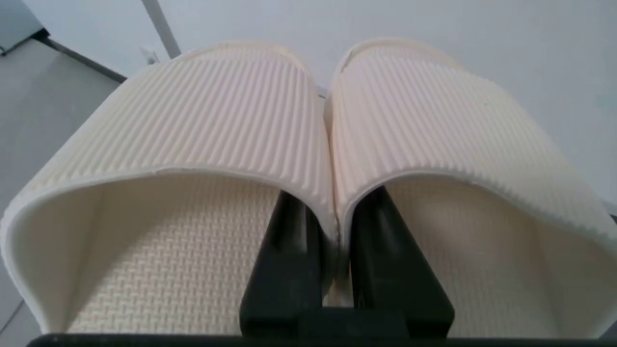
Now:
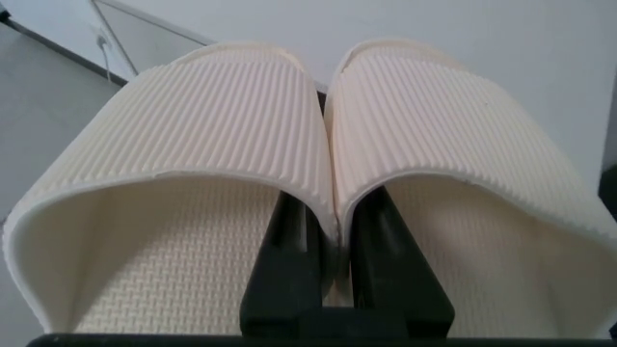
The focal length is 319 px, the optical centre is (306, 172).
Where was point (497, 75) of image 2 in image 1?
out of view
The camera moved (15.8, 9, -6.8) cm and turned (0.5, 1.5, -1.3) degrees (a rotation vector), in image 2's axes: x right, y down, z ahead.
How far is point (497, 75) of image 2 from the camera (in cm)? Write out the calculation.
Match in image 1: out of view, so can't triangulate
Estimated depth ≈ 35.6 cm
